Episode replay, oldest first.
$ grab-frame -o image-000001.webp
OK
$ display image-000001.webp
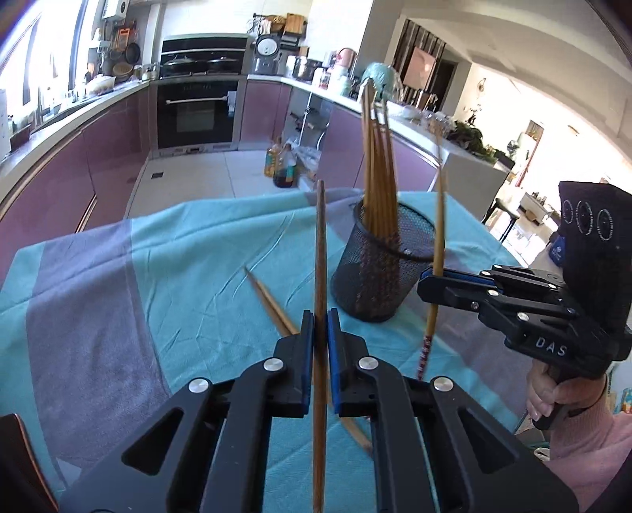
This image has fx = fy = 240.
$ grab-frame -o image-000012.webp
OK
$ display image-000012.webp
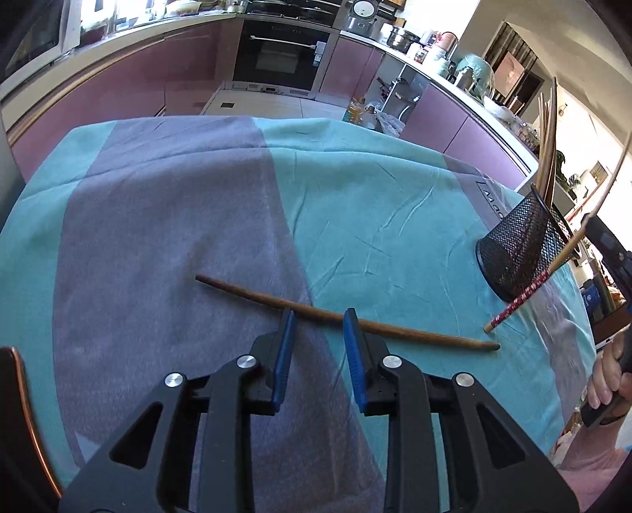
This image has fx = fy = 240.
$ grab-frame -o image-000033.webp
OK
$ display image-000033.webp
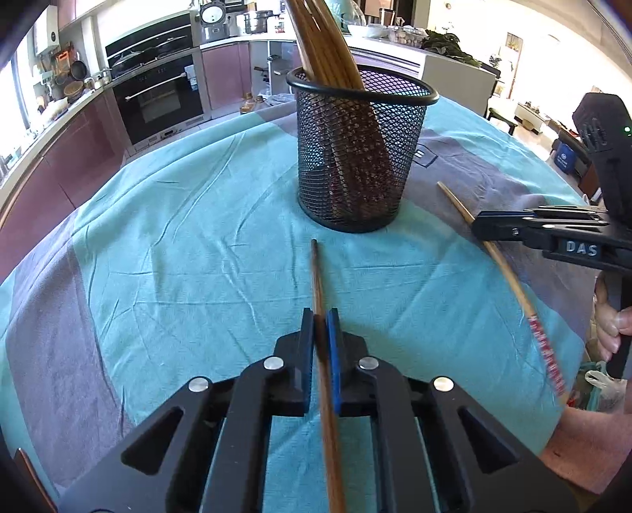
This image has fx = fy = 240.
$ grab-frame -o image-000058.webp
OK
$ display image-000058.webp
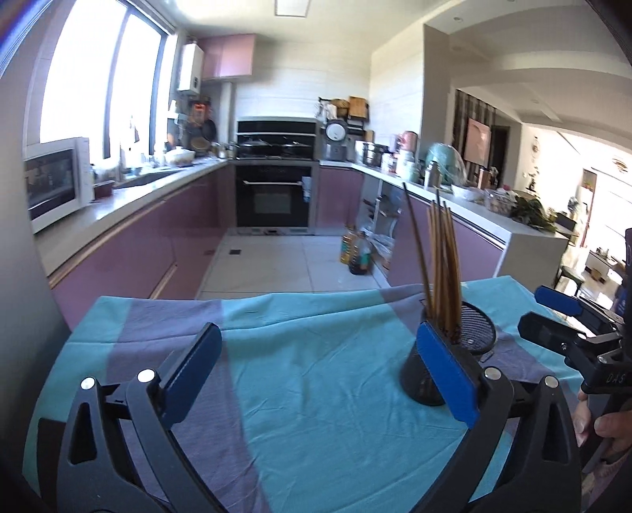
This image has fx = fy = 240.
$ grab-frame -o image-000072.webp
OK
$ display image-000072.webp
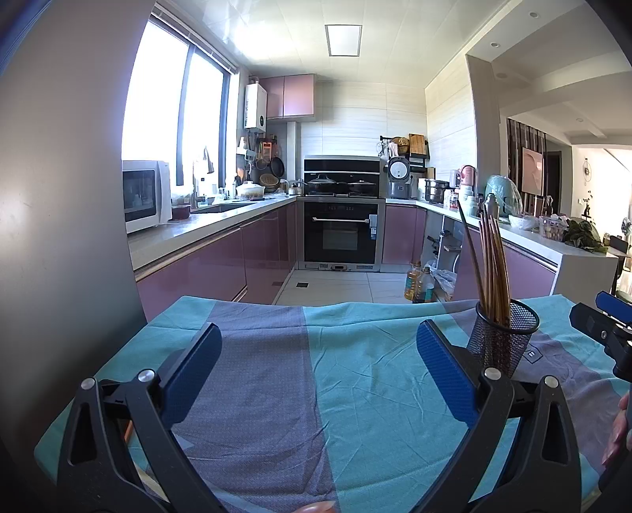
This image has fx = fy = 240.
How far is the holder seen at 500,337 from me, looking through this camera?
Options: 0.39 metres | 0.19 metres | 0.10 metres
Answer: 0.19 metres
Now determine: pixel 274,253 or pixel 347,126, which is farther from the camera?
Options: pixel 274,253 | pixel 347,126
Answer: pixel 347,126
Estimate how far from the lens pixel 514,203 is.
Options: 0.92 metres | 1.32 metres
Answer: 1.32 metres
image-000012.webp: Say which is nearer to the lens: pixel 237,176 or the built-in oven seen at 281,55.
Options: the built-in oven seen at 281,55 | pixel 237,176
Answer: pixel 237,176
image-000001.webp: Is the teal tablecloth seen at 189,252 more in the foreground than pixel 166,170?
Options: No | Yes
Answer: Yes
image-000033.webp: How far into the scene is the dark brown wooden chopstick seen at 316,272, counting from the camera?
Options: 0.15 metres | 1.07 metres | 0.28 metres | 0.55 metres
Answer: 0.15 metres
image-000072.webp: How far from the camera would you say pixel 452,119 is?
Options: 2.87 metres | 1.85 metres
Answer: 1.85 metres
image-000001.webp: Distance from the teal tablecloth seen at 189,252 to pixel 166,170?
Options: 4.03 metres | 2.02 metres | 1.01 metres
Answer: 2.02 metres
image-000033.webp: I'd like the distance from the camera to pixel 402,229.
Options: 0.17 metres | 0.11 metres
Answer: 0.17 metres
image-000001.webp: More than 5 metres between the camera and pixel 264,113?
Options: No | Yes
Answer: No
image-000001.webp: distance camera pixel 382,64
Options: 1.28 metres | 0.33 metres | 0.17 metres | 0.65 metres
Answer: 1.28 metres
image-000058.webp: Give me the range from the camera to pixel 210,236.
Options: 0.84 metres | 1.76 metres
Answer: 1.76 metres
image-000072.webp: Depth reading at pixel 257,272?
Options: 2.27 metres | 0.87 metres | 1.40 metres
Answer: 1.40 metres
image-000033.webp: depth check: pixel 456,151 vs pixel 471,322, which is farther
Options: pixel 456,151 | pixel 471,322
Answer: pixel 456,151
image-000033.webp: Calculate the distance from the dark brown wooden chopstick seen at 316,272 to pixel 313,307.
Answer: 0.02 metres.
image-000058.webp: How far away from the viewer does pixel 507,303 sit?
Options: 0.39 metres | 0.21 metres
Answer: 0.39 metres
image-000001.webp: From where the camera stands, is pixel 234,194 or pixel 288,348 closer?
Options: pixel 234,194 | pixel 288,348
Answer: pixel 288,348
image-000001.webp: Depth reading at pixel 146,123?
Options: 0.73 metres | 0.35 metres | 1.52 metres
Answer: 1.52 metres
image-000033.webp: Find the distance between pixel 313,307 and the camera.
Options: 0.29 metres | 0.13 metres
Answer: 0.13 metres
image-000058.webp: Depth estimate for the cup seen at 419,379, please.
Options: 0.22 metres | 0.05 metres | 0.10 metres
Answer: 0.22 metres
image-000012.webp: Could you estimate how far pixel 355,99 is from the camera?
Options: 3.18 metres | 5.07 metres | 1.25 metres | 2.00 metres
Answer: 2.00 metres
